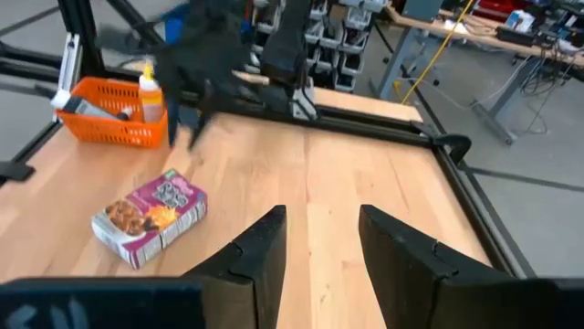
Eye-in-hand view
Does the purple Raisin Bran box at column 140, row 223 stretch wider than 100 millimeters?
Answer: Nope.
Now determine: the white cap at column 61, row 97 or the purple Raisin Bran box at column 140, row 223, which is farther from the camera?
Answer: The more distant is the white cap.
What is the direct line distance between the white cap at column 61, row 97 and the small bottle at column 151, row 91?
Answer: Approximately 123 millimeters.
